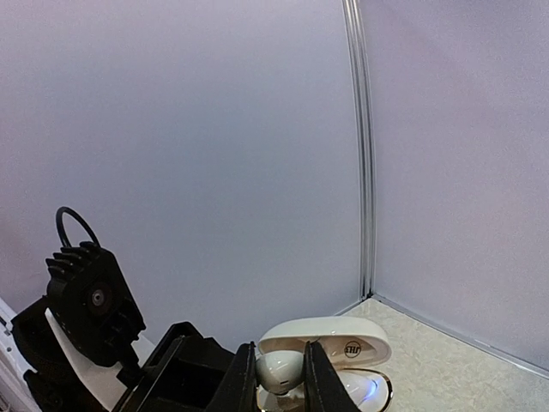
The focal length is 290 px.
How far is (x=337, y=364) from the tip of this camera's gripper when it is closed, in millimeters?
27

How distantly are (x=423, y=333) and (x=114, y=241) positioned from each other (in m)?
0.702

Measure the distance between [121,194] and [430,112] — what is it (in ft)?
2.108

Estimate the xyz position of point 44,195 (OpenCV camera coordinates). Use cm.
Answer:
(-38.9, -1.6, 38.5)

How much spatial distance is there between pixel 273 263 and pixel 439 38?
2.050ft

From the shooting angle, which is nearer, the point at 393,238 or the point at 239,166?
the point at 239,166

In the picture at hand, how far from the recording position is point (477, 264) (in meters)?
0.526

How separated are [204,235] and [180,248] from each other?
5.4 centimetres

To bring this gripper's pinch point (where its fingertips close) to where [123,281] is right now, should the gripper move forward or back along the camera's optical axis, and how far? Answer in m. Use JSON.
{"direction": "forward", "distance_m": 0.029}

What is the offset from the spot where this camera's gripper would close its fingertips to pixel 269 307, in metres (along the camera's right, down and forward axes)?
(-0.015, 0.192, 0.575)

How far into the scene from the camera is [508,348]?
460 mm

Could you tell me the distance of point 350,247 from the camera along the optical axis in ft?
2.574

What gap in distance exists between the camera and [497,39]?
37.8 centimetres

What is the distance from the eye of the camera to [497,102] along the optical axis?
42.2 centimetres

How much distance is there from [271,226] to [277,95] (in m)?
0.280

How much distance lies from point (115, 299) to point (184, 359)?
2.03 inches

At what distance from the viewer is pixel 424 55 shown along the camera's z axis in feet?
1.738

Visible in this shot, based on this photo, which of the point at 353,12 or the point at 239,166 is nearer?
the point at 239,166

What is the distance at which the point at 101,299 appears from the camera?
0.355ft

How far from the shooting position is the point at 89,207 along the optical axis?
1.416 ft

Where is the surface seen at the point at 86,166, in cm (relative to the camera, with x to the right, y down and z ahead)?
(-31.9, -6.4, 41.9)

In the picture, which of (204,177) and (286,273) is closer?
(204,177)

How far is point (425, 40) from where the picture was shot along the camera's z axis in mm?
516

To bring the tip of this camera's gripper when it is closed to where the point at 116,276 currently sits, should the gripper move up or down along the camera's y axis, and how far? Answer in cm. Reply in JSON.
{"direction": "up", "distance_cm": 2.0}

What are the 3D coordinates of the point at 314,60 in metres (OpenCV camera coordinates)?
(0.091, -0.338, 0.626)
